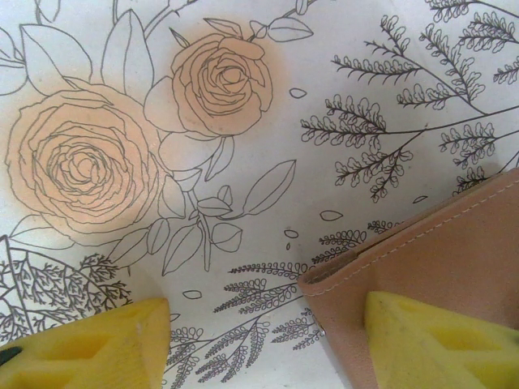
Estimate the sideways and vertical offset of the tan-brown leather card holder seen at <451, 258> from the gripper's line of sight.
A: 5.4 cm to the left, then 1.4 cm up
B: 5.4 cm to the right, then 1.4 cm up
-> B: 5.4 cm to the right, then 1.4 cm up
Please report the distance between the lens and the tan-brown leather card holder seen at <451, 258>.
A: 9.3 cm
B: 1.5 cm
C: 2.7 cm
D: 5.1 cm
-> A: 9.3 cm
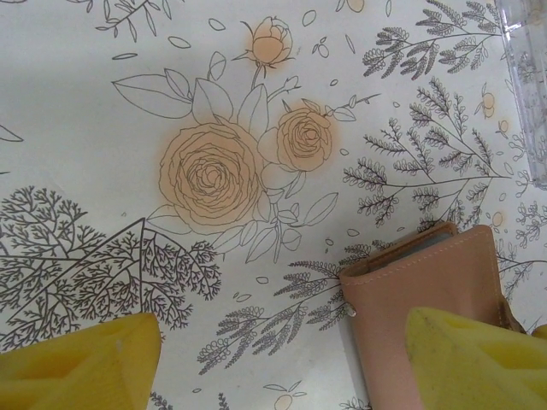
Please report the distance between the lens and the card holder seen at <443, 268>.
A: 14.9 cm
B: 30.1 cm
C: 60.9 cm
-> A: 14.9 cm
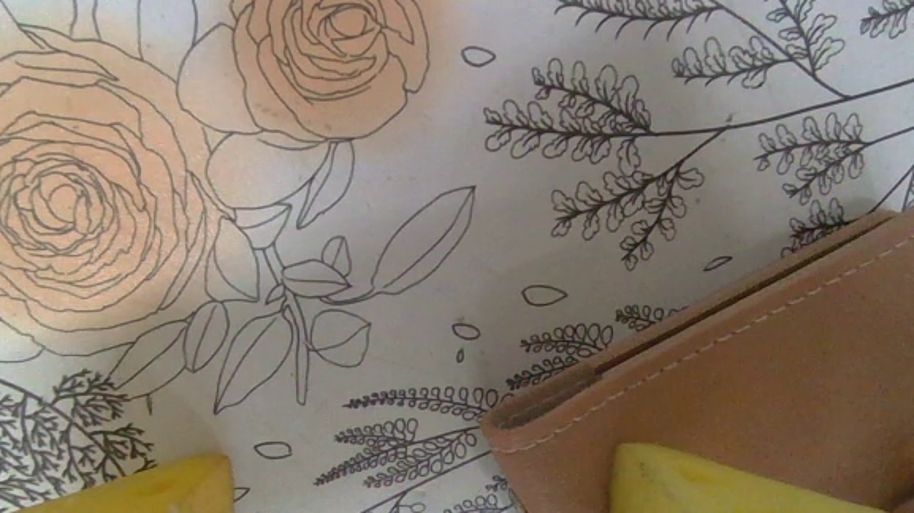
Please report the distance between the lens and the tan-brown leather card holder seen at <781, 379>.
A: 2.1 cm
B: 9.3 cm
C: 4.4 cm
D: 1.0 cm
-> B: 9.3 cm
